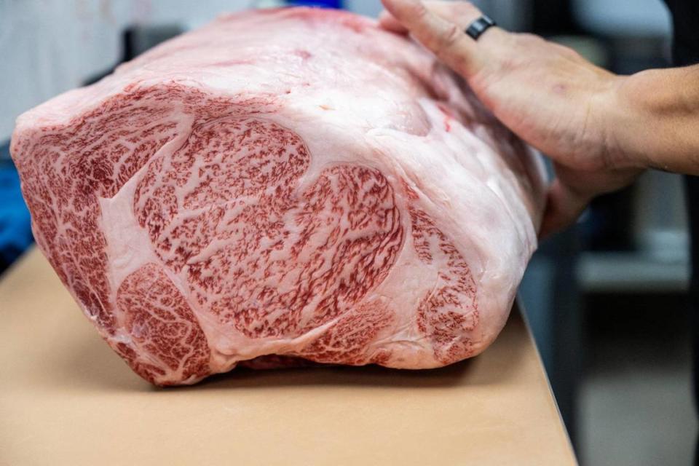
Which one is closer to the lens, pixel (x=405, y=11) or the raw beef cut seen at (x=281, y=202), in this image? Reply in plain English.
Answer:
the raw beef cut seen at (x=281, y=202)
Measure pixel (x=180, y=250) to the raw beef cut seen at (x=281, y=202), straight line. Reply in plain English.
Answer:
6.6cm
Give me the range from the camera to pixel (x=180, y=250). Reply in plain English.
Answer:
73.4cm, roughly.
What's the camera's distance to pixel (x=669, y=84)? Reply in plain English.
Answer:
Maybe 77.3cm.
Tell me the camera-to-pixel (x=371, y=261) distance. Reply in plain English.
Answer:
Roughly 73.6cm from the viewpoint.
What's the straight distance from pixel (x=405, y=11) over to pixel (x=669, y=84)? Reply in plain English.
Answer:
Estimated: 18.7cm.
